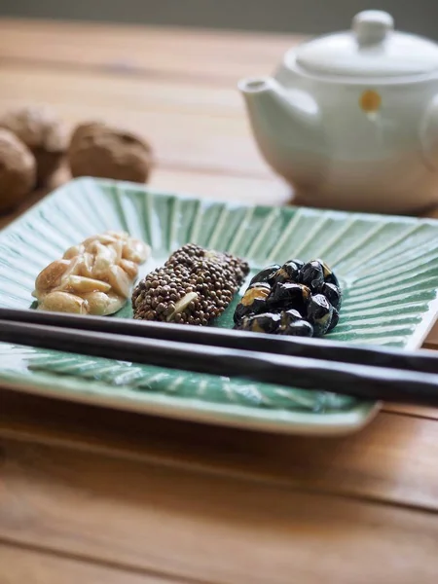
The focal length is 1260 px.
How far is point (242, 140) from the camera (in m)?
0.74
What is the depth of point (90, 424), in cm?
46.4
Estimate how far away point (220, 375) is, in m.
0.46
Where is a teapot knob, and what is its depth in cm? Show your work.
Position in the image: (372, 26)
Opposite edges: (355, 32), (393, 19)
Span in pixels = √((393 − 355)² + (32 − 19)²) = 40 px
Real span ≈ 1.9 cm
Distance from the camera = focal length × real span / span in pixels = 1260 × 1.9 / 40 = 59.9 cm
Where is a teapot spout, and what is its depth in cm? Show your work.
Position in the image: (285, 127)
Opposite edges: (256, 78), (316, 180)
Span in pixels = √((316 − 256)² + (180 − 78)²) = 118 px
Real span ≈ 5.7 cm
Distance from the camera = focal length × real span / span in pixels = 1260 × 5.7 / 118 = 60.9 cm
